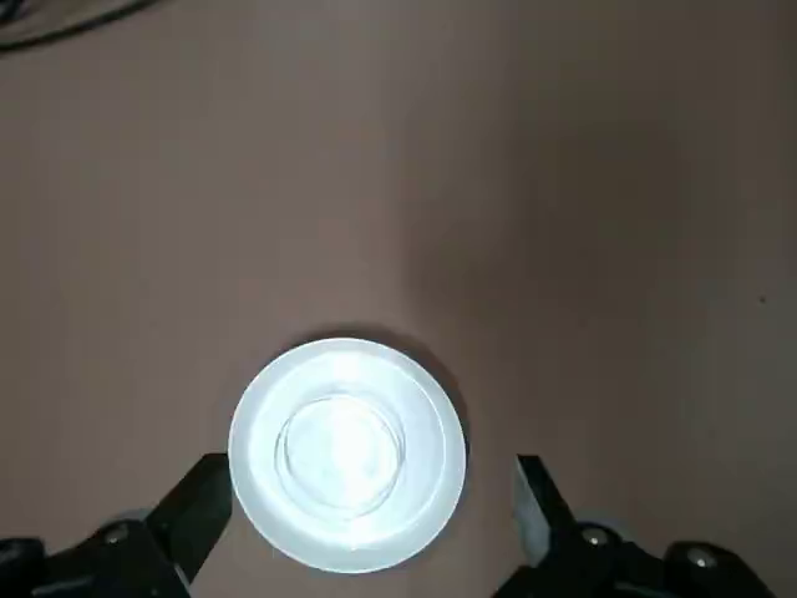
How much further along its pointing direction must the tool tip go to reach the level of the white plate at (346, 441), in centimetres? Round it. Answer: 22 centimetres
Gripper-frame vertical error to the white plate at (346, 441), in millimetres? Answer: 88 millimetres down
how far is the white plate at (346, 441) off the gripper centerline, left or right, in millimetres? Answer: 39 millimetres left
